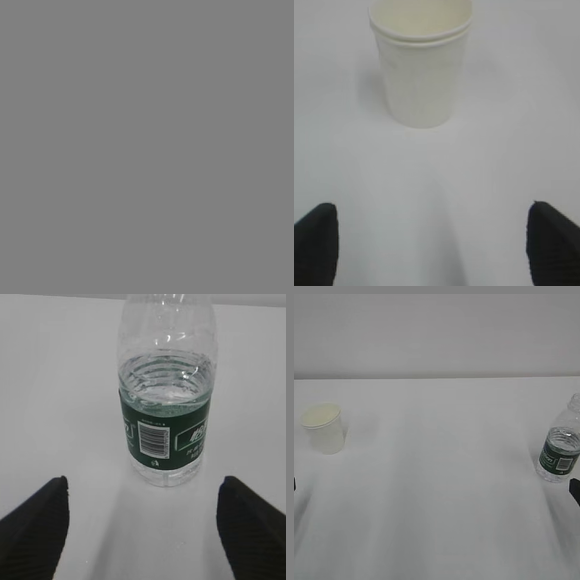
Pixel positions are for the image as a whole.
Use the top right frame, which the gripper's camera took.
measured depth of the cup at (423, 56) (inches) ... 8.3
Euclidean the cup at (423, 56)–the spot at (390, 190) (inches) ... 3.5
camera-to-spot at (390, 190) distance (inches) ... 9.0
the spot at (369, 56) camera distance (inches) ... 13.1
measured distance the spot at (331, 275) to the spot at (369, 56) (inches) ... 10.1
distance from camera to the spot at (454, 241) (inches) ... 8.1
